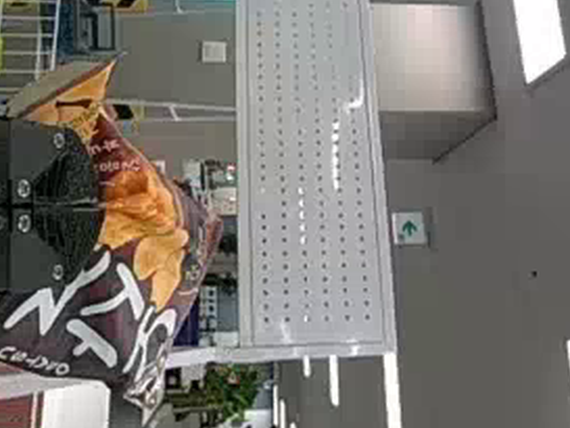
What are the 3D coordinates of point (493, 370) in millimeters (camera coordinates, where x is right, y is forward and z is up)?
(1120, 2534, -844)

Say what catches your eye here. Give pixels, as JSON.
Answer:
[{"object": "bag", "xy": [140, 268]}]

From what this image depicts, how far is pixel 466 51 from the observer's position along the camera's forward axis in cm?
255.0

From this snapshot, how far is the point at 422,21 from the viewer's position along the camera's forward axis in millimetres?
2549

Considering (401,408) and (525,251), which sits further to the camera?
(401,408)

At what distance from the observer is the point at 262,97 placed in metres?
0.599

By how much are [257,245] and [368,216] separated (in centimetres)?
14.7

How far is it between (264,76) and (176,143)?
2.335 meters

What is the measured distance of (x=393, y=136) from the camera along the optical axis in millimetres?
2818

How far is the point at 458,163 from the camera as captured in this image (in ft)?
9.625

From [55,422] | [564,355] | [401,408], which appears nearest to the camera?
[55,422]

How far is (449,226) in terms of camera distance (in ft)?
9.944

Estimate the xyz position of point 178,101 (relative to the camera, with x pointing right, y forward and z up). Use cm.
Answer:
(-56.7, 235.3, 59.8)

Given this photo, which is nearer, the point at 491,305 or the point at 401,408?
the point at 491,305

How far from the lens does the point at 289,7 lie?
63.2cm

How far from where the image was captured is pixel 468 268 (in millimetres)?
2815

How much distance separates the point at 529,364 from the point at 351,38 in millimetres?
2167

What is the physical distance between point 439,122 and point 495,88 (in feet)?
1.094
